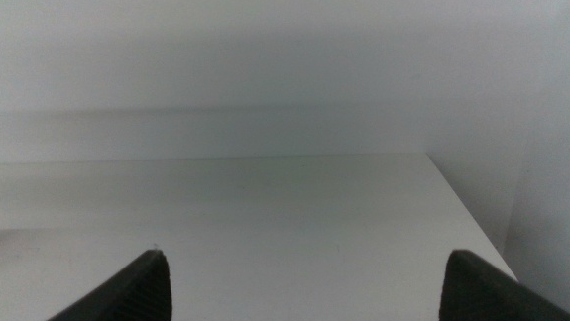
the spot at pixel column 52, row 43 distance from viewpoint: 0.586 metres
the spot at pixel column 336, row 213 observed depth: 0.508 metres
distance between the spot at pixel column 336, row 213 and the spot at pixel column 140, row 36: 0.340 metres
more remote of the spot at pixel column 396, row 201 and the spot at pixel column 520, row 155: the spot at pixel column 520, row 155
the spot at pixel column 521, row 128 camera distance: 0.647 metres
est. distance the spot at pixel column 526, row 184 to the spot at pixel column 396, row 201: 0.256 metres
